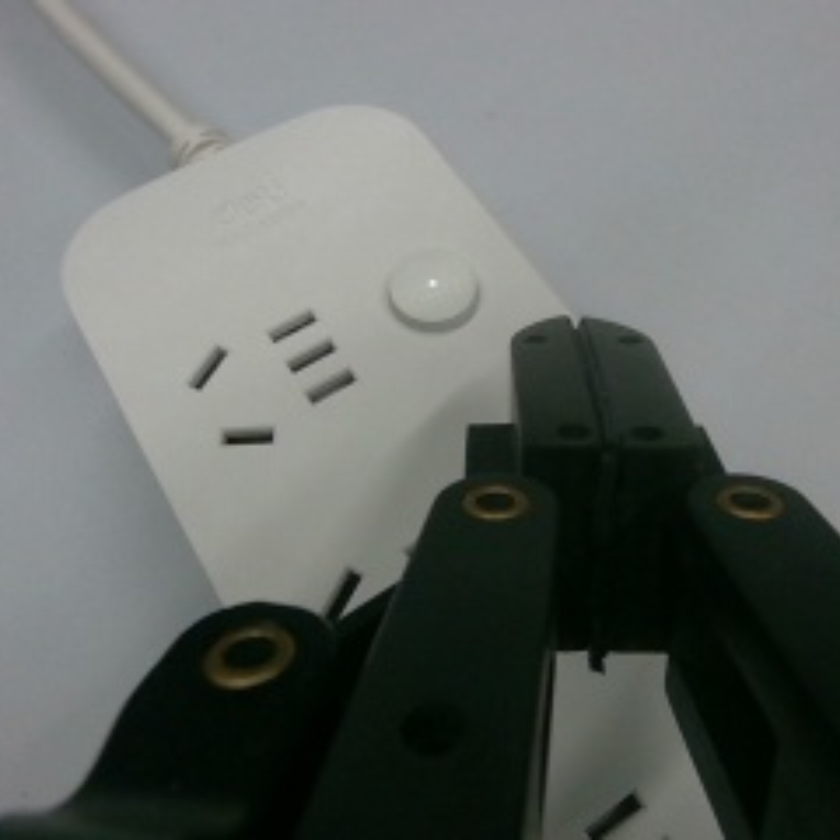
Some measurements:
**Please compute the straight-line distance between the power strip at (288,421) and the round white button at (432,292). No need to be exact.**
Approx. 3 centimeters.

